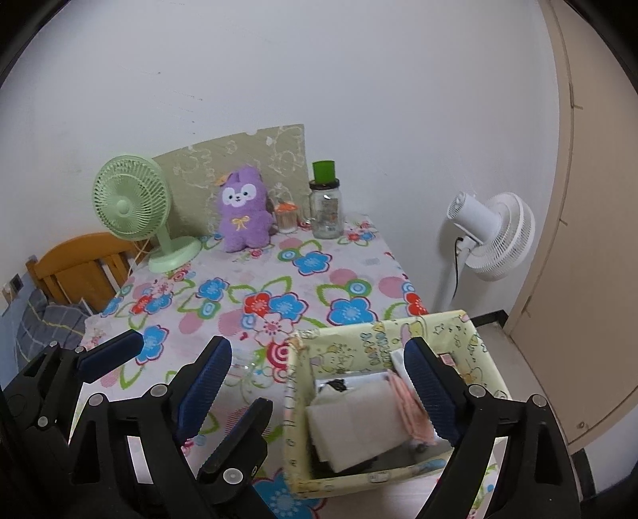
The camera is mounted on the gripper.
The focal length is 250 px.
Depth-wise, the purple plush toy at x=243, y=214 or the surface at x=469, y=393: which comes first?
That would be the surface at x=469, y=393.
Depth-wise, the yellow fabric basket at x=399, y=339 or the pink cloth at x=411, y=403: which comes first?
That would be the pink cloth.
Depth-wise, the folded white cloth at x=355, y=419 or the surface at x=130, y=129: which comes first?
That would be the folded white cloth at x=355, y=419.
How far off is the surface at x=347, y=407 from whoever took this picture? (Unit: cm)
19.0 centimeters.
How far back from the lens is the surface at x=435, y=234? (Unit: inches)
Maybe 30.8 inches.
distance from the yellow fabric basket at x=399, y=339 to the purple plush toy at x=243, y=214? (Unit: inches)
It comes to 18.3 inches.
